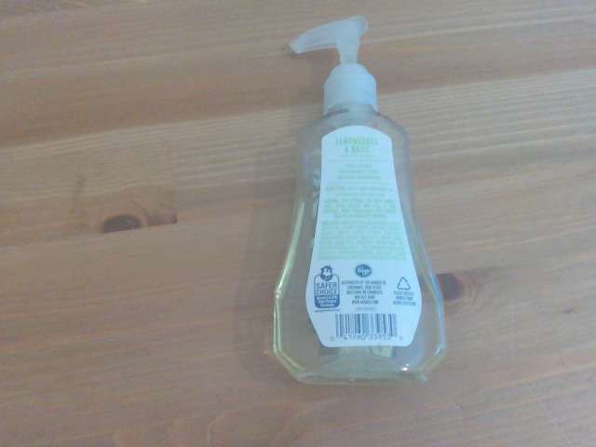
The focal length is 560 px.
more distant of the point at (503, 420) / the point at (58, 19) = point at (58, 19)
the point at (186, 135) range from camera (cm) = 29
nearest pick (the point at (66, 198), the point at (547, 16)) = point at (66, 198)
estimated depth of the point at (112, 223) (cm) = 27
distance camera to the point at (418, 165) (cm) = 29
